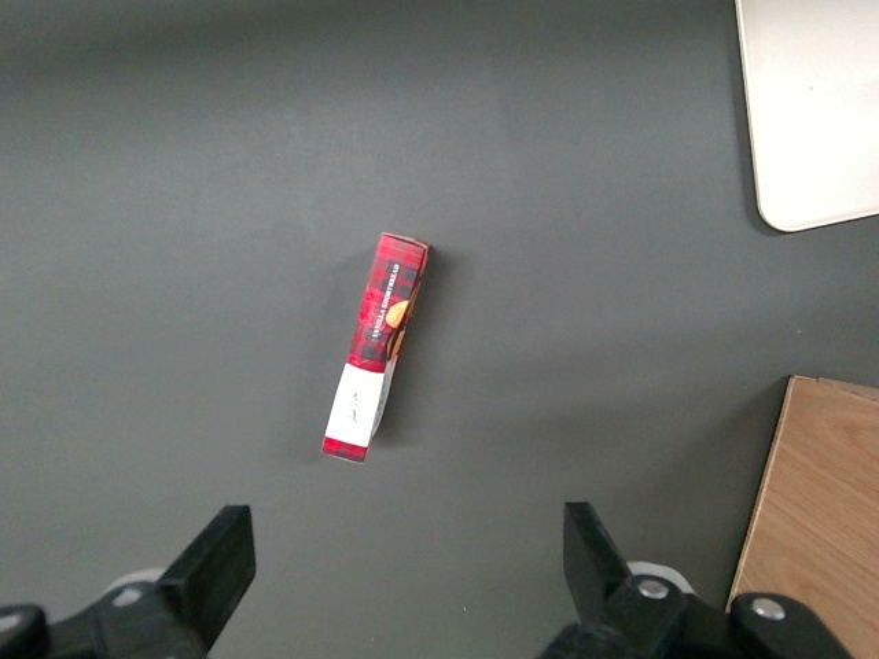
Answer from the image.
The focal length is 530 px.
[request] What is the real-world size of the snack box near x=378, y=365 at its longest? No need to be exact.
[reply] ~22 cm.
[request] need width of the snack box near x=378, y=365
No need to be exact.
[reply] ~4 cm.
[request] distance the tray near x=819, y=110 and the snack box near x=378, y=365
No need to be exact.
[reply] ~49 cm.
